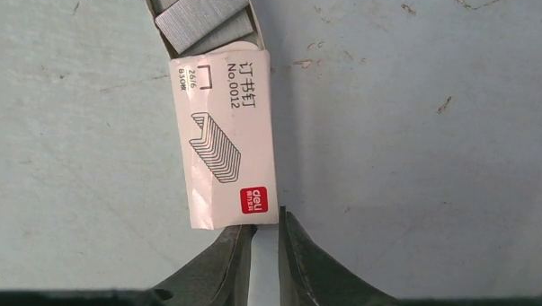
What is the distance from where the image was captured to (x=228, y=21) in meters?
0.118

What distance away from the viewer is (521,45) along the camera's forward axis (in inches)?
5.53

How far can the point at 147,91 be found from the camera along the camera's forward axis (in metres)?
0.134

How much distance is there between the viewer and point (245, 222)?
124 mm

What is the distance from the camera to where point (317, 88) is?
0.139 m

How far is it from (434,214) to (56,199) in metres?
0.148

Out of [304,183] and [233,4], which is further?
[304,183]

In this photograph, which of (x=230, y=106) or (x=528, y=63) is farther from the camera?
(x=528, y=63)

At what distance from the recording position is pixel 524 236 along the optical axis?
0.166 metres

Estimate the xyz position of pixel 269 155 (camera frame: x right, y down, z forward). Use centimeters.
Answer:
(-0.1, 0.1, 12.1)

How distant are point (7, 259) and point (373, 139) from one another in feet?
0.489

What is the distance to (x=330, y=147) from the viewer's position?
14.6 centimetres

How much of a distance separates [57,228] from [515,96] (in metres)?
0.180

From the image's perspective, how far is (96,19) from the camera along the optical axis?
0.125m

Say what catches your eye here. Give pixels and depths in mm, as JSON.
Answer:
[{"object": "box", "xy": [229, 142], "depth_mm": 118}]

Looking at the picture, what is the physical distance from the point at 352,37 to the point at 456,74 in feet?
0.134

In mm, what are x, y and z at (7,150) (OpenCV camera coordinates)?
(-93, -1, 135)

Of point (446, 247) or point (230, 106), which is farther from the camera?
point (446, 247)
